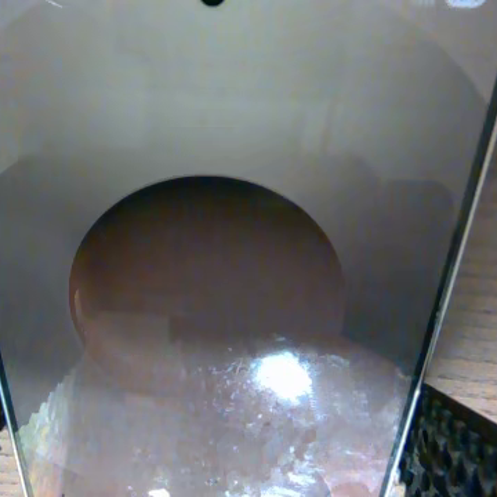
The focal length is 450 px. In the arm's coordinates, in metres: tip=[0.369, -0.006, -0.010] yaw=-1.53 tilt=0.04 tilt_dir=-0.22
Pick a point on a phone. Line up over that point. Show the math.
Phone: pixel (217, 153)
Going straight down, the gripper lands at: (193, 407)
Offset right in the picture: about 0.003 m
Offset up in the picture: about 0.056 m
Picture right, in the arm's axes = (cos(yaw), sin(yaw)) = (cos(-1.53), sin(-1.53)) = (0.041, -0.999)
Picture up, in the arm's axes = (-sin(yaw), cos(yaw)) = (0.999, 0.041)
Move = offset right * picture right + offset up * picture up = 0.003 * (0.041, -0.999) + 0.056 * (0.999, 0.041) = (0.056, -0.001) m
Goal = tip + move = (0.369, -0.006) + (0.056, -0.001) = (0.425, -0.007) m
Distance to move = sqrt(0.056^2 + (-0.001)^2) = 0.056 m
Lined up to begin with (within 0.02 m)? 0.056 >= 0.02, so no
